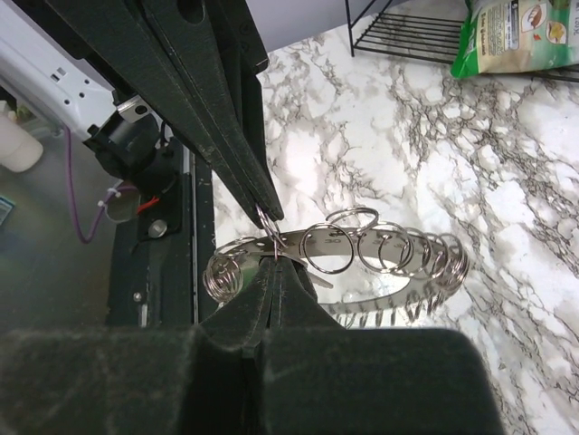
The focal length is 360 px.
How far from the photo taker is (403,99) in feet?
1.72

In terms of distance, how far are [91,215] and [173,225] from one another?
6.75 inches

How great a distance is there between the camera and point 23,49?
37.8cm

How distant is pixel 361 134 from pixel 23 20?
0.42 metres

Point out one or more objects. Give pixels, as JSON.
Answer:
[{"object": "keyring", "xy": [380, 249]}]

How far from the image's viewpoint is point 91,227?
562mm

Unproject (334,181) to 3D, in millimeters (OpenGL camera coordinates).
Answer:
(57, 51, -482)

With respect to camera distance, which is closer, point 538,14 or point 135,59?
point 135,59

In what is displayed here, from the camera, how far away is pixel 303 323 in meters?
0.08

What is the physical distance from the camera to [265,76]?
0.65 metres

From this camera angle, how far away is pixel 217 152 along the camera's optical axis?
0.13 metres

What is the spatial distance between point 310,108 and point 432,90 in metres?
0.18

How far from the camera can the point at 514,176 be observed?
415 mm

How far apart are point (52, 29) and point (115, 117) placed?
0.34 metres

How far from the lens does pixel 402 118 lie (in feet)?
1.66

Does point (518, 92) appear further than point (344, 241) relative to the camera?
Yes

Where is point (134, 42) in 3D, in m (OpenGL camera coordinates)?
(-0.052, 0.058, -0.116)

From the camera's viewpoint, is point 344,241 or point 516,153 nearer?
point 344,241
